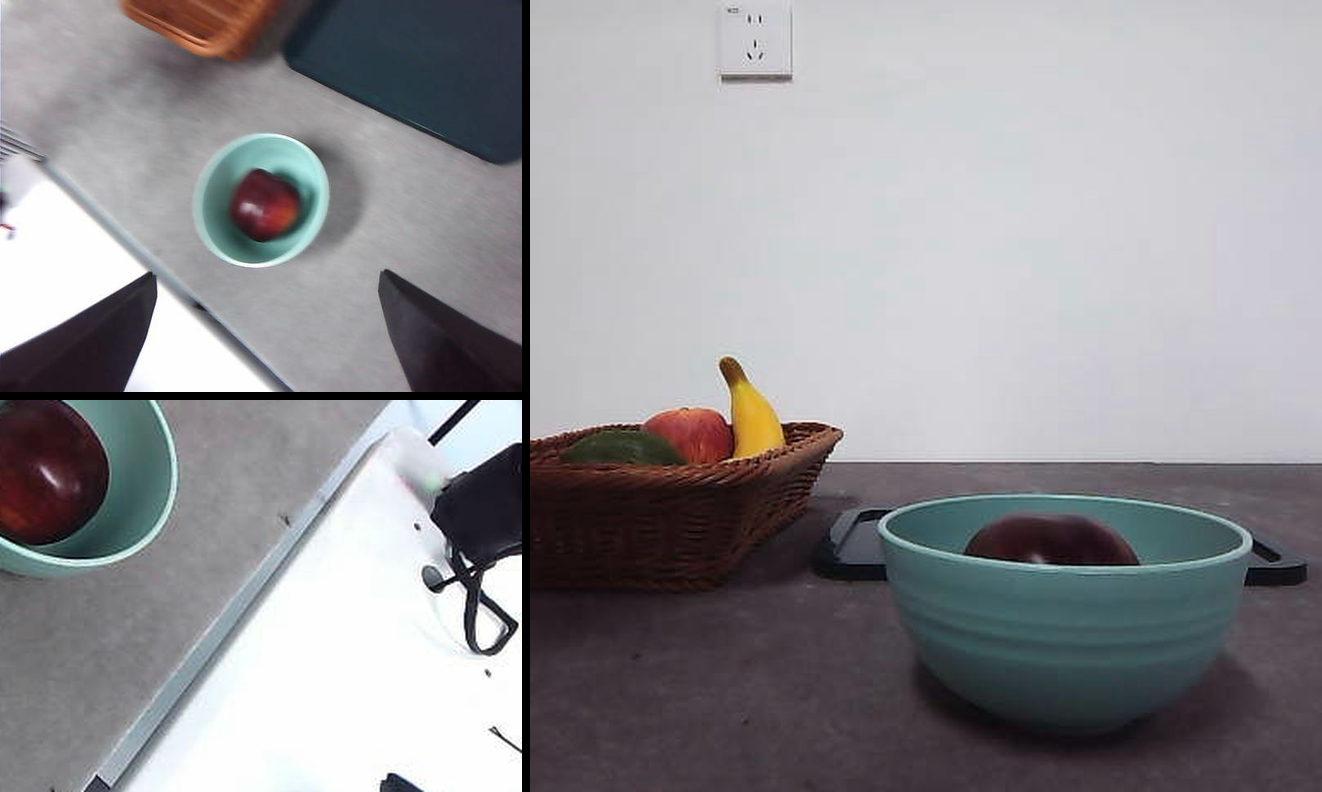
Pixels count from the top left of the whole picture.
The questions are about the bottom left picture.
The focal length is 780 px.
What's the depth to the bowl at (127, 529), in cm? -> approximately 34.8 centimeters
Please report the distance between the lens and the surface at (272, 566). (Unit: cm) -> approximately 44.8 centimeters
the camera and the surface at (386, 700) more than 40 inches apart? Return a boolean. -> false
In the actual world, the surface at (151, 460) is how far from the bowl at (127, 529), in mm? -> approximately 36 millimeters
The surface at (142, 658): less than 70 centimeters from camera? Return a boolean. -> true
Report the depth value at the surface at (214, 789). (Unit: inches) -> approximately 14.2 inches
